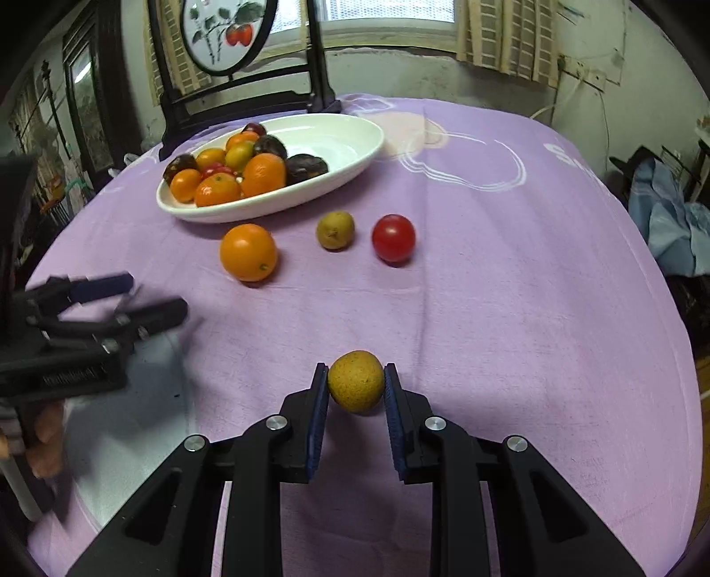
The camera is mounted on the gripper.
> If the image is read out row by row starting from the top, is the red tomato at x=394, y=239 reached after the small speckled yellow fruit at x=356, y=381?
no
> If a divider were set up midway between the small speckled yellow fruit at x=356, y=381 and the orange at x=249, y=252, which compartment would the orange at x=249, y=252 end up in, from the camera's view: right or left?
left
